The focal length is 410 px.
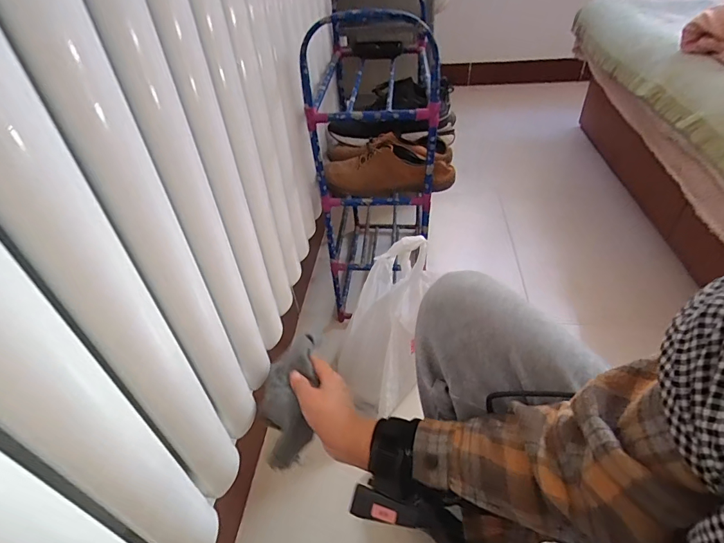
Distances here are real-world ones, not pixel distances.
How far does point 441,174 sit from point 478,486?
56.2 centimetres

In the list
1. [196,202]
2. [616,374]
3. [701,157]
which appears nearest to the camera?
[616,374]

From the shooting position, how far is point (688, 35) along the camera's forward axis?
1.118 meters

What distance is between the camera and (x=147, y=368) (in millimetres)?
334

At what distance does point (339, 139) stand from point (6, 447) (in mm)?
812

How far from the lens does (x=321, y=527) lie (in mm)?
682

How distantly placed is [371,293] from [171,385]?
418 mm

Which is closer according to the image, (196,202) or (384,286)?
(196,202)

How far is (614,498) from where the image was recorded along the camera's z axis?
0.260m

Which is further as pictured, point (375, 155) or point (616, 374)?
point (375, 155)

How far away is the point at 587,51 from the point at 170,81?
6.942ft

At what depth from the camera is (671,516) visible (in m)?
0.235

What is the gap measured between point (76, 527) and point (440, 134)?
0.897 metres

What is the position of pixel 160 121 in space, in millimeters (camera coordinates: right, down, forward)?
(-166, -123, 337)

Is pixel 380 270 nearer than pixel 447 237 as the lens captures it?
Yes

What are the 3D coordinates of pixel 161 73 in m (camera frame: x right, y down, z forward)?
(-0.164, -0.163, 0.336)

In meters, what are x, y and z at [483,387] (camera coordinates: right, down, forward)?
(0.121, 0.116, 0.408)

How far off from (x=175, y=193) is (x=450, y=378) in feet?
1.051

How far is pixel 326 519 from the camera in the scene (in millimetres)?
686

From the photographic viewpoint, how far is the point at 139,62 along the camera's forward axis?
31.0 cm

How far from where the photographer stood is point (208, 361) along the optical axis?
42.9cm

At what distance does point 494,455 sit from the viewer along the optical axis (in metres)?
0.363

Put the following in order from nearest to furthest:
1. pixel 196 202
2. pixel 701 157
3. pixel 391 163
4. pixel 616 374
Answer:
1. pixel 616 374
2. pixel 196 202
3. pixel 391 163
4. pixel 701 157
